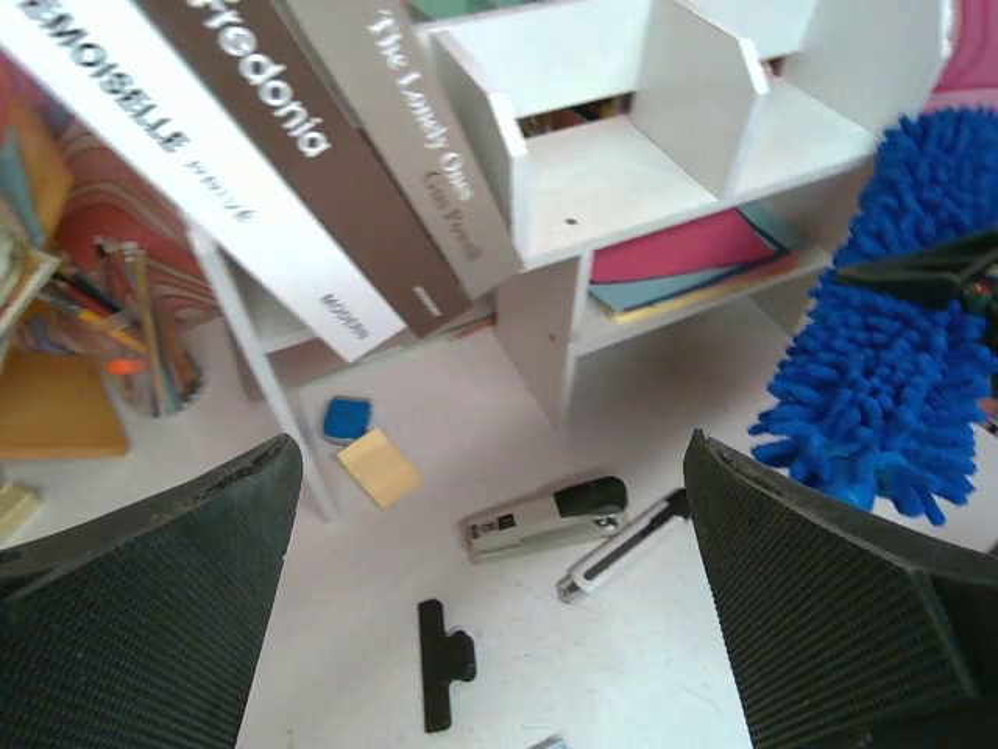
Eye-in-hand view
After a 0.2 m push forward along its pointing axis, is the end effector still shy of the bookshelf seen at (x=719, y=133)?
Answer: yes
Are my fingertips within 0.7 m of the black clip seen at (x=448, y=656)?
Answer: yes
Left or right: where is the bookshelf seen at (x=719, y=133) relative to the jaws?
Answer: right
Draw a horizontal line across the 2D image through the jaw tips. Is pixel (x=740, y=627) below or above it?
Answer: below
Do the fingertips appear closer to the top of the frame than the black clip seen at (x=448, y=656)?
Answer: yes
